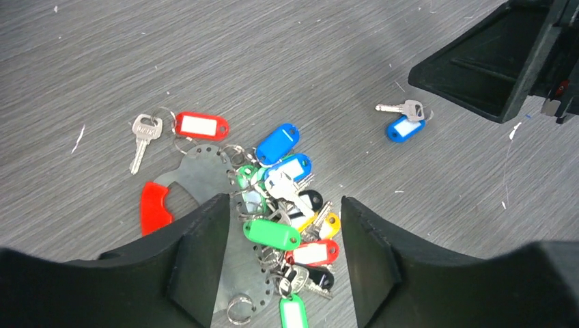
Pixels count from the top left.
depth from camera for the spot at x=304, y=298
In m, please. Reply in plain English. The distance from the camera to the spot at x=304, y=298 is 0.260 meters.
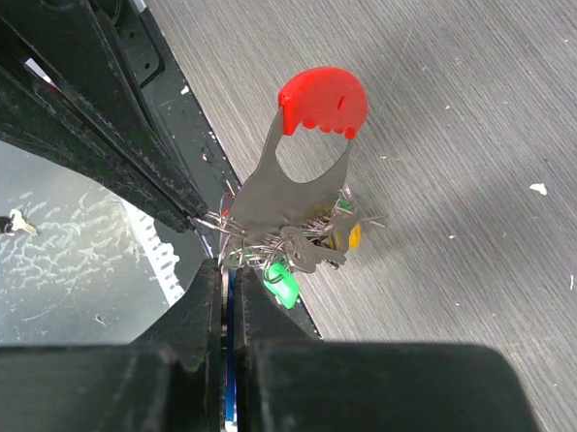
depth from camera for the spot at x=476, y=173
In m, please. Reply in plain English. The distance from the camera to the spot at x=476, y=173 is 0.316 meters.
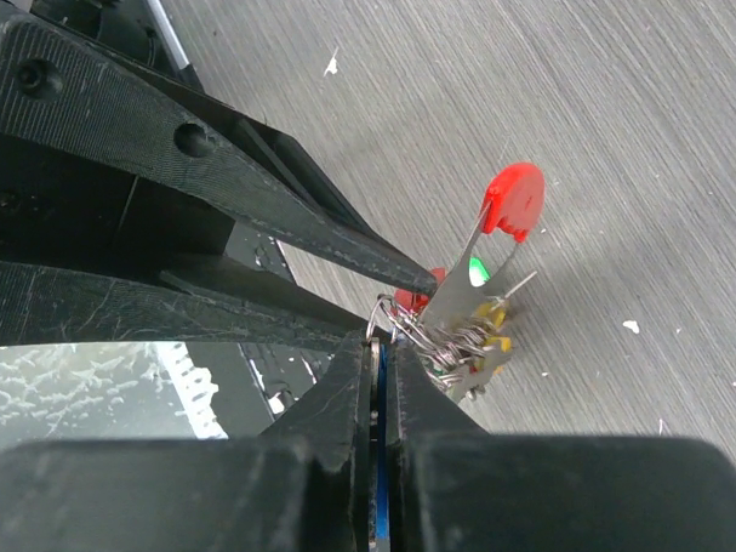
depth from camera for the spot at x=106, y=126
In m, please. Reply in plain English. The distance from the camera to the spot at x=106, y=126 is 0.116 meters.
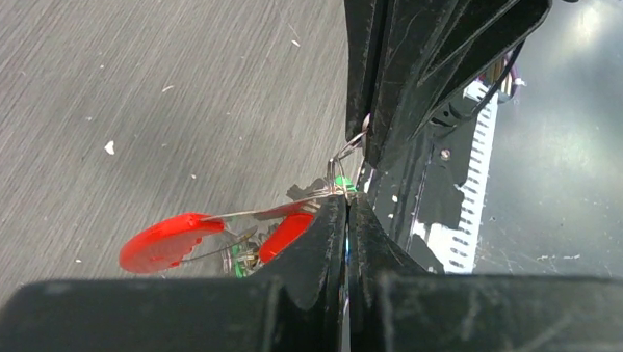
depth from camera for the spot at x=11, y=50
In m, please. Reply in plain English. The distance from the camera to the spot at x=11, y=50 is 0.344 meters.
